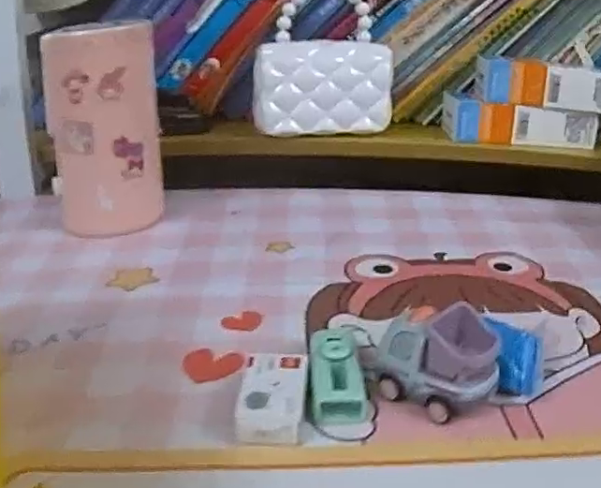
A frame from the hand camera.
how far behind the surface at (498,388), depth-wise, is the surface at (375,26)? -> Depth difference is 30.9 cm.
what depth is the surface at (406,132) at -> 66.9 cm.
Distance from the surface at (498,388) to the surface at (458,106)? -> Roughly 36.0 cm.
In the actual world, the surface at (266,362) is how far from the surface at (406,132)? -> Roughly 37.9 cm in a straight line.
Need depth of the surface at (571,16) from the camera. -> Around 65.5 cm.
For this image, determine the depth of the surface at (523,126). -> About 64.3 cm from the camera.
